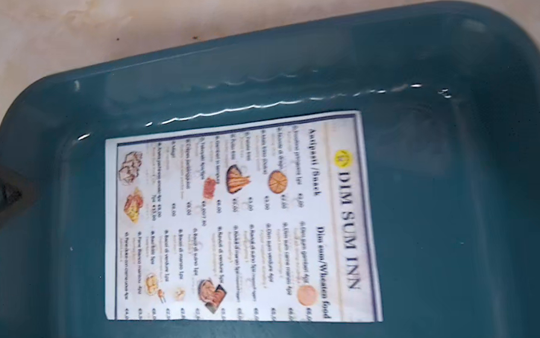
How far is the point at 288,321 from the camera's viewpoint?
0.298 meters

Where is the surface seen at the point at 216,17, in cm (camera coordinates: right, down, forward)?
(-5.2, -13.1, 37.6)

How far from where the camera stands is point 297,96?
0.333m

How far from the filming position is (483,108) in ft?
0.999

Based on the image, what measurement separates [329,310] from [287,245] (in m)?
0.052

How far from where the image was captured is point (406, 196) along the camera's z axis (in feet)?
1.021

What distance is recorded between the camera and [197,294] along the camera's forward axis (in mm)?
309

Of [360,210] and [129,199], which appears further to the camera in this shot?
[129,199]

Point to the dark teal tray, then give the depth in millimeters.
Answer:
[530, 235], 268 millimeters

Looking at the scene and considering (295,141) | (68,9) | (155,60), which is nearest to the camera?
(155,60)

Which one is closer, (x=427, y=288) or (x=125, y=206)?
(x=427, y=288)

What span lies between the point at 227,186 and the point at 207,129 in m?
0.050

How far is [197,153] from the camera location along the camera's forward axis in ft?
1.105

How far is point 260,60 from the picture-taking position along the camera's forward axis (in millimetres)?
297

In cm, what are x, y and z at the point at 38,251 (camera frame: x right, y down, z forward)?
(-19.2, 6.3, 30.7)

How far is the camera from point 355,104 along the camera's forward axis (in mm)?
330

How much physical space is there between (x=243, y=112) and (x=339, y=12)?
0.114 m

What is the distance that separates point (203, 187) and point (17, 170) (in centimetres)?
14.8
